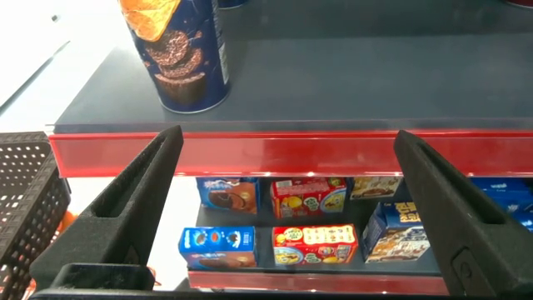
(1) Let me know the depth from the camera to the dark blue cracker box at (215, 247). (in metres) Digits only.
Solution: 0.476
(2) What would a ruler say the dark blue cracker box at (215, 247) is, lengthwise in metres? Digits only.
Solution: 0.136
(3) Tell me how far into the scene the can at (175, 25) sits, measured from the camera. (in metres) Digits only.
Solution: 0.173
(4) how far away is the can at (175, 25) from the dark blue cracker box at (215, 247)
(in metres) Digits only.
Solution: 0.391
